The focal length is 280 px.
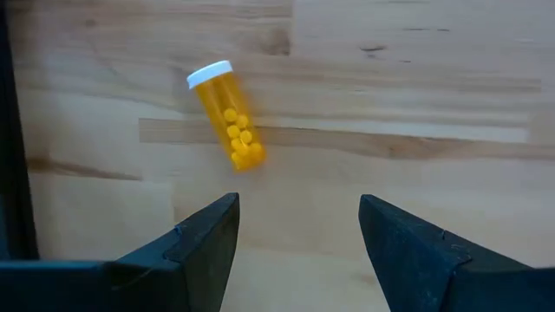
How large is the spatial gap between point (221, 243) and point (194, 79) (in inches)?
4.47

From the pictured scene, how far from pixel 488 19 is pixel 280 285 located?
8.88 inches

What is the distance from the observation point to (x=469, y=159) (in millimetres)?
186

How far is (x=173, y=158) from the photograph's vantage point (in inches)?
7.81

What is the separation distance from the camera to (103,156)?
202 millimetres

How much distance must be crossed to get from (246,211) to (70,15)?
6.87 inches

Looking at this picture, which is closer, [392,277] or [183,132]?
[392,277]

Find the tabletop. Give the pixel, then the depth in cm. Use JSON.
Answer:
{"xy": [416, 104], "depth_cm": 18.0}

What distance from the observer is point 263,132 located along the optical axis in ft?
0.625

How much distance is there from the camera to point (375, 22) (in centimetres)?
17.1

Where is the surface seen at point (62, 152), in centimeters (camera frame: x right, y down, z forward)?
(-15.9, -0.4, 20.3)

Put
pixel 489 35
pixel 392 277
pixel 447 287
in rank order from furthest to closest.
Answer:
pixel 489 35
pixel 392 277
pixel 447 287

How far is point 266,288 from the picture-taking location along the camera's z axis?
8.55 inches

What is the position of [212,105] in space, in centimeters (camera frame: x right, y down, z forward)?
(-4.1, -3.2, 17.1)

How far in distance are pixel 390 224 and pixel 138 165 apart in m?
0.180

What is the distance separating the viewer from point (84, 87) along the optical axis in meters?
0.191

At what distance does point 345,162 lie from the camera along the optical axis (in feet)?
0.628

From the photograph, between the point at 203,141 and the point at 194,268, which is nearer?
the point at 194,268
